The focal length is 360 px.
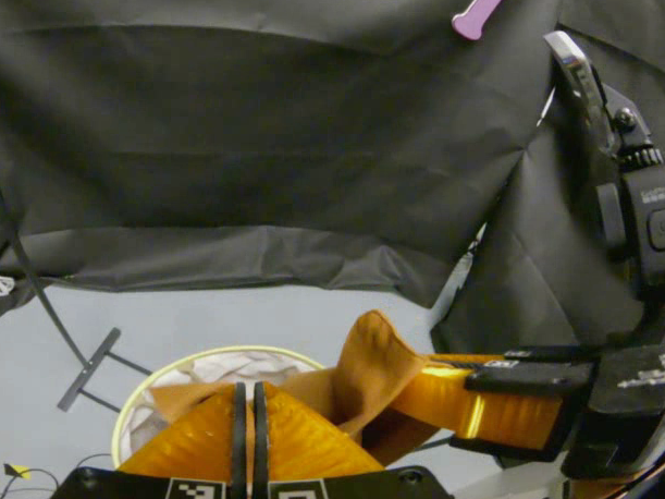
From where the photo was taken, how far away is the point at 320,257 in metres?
1.13

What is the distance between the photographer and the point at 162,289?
1.04 metres

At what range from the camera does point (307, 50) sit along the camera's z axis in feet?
1.89

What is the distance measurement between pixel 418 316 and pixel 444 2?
1125 millimetres

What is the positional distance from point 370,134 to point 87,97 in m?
0.63

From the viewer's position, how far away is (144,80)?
0.52 meters

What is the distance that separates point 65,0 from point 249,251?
2.954ft

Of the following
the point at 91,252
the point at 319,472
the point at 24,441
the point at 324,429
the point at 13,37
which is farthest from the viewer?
the point at 91,252

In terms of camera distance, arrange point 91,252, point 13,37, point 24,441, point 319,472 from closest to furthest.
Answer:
point 319,472 → point 13,37 → point 24,441 → point 91,252

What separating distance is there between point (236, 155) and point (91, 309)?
2.425ft

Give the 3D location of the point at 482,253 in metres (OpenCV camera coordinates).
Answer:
(0.480, 0.017, 1.045)

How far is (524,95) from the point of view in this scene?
738mm

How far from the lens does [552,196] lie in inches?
31.36

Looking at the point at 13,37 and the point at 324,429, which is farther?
the point at 13,37

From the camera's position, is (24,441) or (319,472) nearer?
(319,472)

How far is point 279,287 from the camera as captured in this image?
3.941 feet

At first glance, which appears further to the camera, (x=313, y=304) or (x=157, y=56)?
(x=313, y=304)

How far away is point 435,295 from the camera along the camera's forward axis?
1259 millimetres

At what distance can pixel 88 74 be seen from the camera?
466 mm

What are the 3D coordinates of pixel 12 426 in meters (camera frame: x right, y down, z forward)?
(-0.826, 0.584, 0.526)

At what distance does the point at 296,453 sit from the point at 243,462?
0.058ft

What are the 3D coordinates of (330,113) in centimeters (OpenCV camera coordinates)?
(0.5, -33.1, 71.4)

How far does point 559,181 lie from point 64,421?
149.6 centimetres
